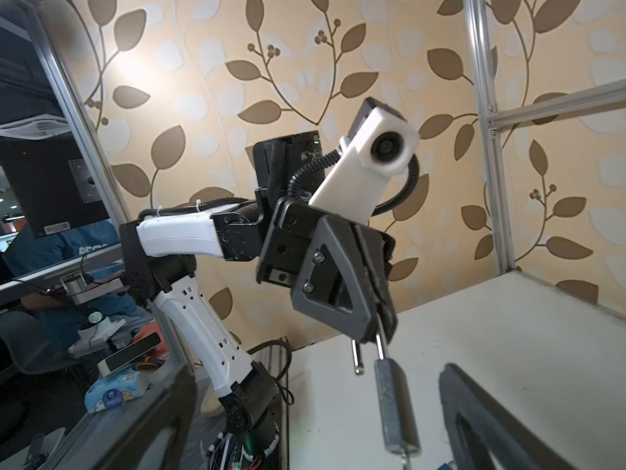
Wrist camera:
Checking: how far is the spot at (532, 191) from my camera right now, in centimetres? Answer in a sentence.

Its depth is about 68.0 centimeters.

how much deeper in the frame is the spot at (135, 202) than the spot at (283, 251)
[centimetres] Tell me briefly.

Close to 50.5 centimeters.

Estimate the distance from the camera to the spot at (160, 293). [centimetres] Answer in a sentence.

That's 43.4 centimeters.

From where this photo was taken, how far away is the spot at (497, 455), in centimetres? Tell me briefly.

Looks like 6.6 centimeters.

